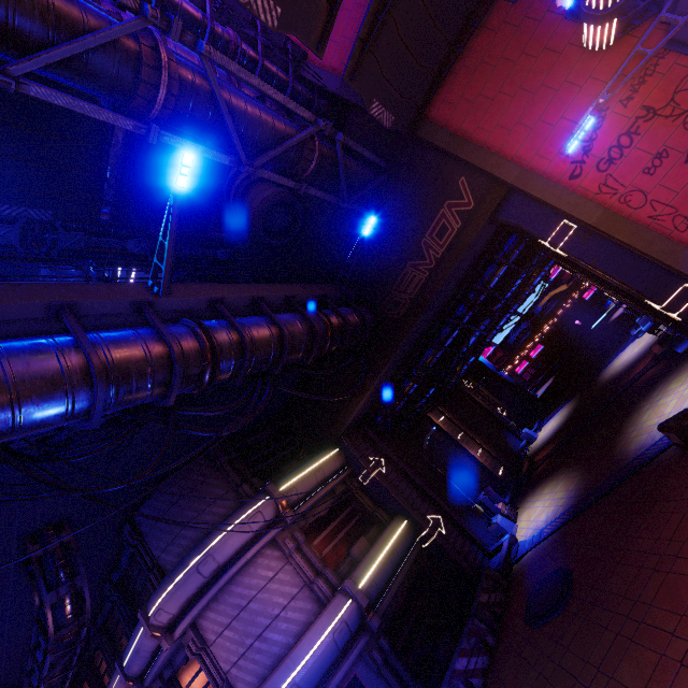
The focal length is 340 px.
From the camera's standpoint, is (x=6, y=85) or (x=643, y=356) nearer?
(x=6, y=85)

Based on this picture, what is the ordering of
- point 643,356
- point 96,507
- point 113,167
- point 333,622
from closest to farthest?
point 333,622, point 96,507, point 643,356, point 113,167

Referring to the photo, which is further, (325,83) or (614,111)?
(325,83)

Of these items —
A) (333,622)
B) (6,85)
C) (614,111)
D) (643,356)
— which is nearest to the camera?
(6,85)

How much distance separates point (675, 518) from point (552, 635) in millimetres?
4605

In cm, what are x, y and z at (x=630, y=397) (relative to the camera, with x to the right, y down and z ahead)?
(1468, 273, 1762)

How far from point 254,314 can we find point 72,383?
5.84 meters

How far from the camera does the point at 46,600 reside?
409 inches

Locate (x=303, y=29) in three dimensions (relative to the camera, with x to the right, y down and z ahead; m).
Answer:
(-0.81, -6.34, 6.94)

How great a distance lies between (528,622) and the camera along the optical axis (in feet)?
35.4

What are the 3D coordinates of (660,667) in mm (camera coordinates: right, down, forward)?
(5989, 6111, 6508)

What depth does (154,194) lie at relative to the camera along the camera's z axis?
1324 cm

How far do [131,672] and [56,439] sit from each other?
43.5 feet

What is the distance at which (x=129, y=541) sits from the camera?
45.6ft

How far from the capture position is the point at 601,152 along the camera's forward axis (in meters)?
9.12

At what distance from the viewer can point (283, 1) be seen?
20.9 feet

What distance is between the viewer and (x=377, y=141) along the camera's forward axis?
1482 centimetres

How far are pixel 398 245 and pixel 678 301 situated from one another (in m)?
9.32

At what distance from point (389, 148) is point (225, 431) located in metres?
13.0

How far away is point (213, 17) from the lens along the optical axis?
988cm

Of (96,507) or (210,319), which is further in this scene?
(96,507)

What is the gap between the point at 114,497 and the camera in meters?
12.8

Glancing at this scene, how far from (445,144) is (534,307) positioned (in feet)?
129
